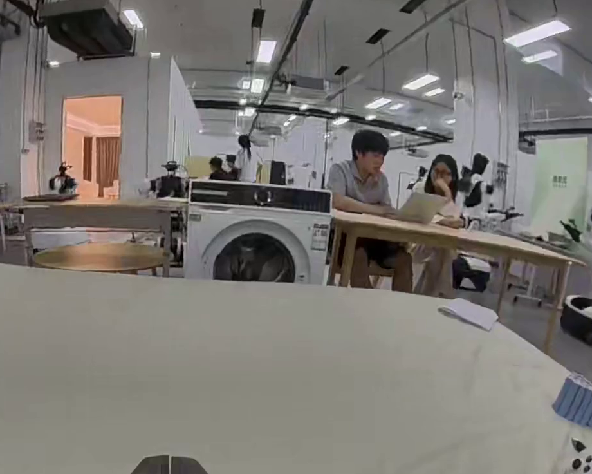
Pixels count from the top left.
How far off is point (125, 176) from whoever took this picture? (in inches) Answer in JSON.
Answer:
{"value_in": 230.1}
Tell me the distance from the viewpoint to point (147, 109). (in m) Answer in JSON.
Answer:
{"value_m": 5.797}
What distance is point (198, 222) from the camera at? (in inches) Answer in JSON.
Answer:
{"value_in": 56.1}
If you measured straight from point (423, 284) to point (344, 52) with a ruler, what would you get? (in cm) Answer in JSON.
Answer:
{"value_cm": 800.0}
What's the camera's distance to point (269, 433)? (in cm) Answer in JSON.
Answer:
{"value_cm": 36.8}
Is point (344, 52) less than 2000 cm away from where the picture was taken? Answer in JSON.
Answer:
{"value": true}
